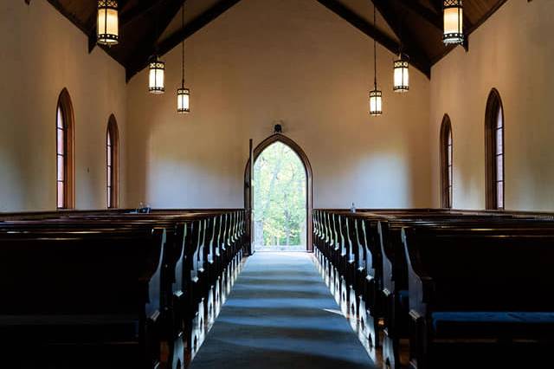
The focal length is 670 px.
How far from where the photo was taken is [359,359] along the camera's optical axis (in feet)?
13.8

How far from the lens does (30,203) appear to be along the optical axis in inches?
342

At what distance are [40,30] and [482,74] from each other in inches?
260

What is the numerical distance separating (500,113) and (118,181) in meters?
7.31

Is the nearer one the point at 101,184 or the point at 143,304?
the point at 143,304

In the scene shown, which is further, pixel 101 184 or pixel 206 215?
pixel 101 184

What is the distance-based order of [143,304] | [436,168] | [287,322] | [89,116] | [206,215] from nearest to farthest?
[143,304] < [287,322] < [206,215] < [89,116] < [436,168]

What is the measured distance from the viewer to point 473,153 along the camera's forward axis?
11.1 meters

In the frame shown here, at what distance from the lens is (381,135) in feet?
45.2

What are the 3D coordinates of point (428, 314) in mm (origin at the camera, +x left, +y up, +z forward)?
(-653, -560, 2865)

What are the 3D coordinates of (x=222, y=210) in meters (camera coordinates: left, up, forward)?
(1.03, -0.50, 12.71)

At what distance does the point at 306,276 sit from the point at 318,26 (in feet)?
21.6

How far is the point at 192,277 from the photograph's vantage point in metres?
4.96

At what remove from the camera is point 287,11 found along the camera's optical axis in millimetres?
13789

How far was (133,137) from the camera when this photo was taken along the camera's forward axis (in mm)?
13742

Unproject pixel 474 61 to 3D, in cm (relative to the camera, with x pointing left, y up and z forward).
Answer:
(-323, 200, 1088)

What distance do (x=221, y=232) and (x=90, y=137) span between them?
191 inches

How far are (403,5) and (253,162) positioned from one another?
4025 millimetres

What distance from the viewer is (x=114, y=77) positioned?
12781 mm

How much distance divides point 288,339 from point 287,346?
26cm

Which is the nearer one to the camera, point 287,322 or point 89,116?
point 287,322

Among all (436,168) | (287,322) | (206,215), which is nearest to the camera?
(287,322)

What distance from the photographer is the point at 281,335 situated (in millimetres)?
4949
